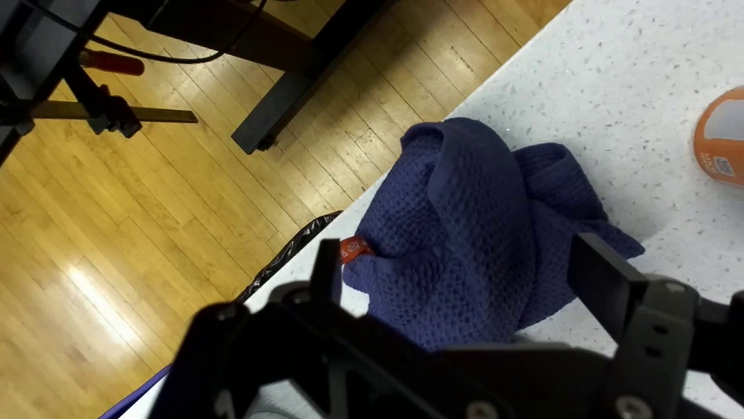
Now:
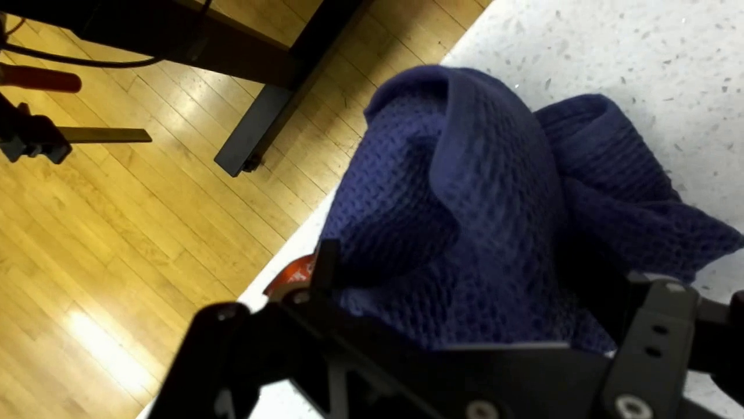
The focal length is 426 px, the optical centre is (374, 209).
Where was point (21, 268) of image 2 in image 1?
[36, 220]
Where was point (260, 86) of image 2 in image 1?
[281, 72]
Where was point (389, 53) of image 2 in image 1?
[404, 53]
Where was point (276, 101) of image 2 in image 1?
[294, 87]
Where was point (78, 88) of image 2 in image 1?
[141, 72]
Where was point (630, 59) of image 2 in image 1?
[585, 120]
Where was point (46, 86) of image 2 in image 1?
[118, 69]
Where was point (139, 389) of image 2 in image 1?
[139, 342]
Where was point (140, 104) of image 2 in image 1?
[164, 77]
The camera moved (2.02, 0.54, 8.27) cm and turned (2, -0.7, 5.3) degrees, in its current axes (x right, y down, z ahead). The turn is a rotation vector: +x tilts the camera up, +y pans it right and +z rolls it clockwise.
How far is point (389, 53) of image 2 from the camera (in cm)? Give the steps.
Match in image 1: (404, 53)
Lens distortion: small
Corrected for the turn = (404, 53) rotated by (-2, 0.7, -5.3) degrees = (395, 67)
Disparity in y = 67 - 53 = 14 px
Pixels from centre = 67 - 209 = -142 px
Depth = (focal length * move down - pixels from centre * move ahead) / disparity = (426 * 0.54 - (-142) * 8.27) / 14 = (230.04 - (-1174.34)) / 14 = 1404.38 / 14 = 100.3 cm
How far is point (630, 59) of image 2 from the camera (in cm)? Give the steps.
Match in image 1: (585, 120)
Lens distortion: small
Corrected for the turn = (585, 120) rotated by (-2, 0.7, -5.3) degrees = (581, 116)
Disparity in y = 116 - 59 = 57 px
Pixels from centre = 116 - 209 = -93 px
Depth = (focal length * move down - pixels from centre * move ahead) / disparity = (426 * 0.54 - (-93) * 8.27) / 57 = (230.04 - (-769.11)) / 57 = 999.15 / 57 = 17.5 cm
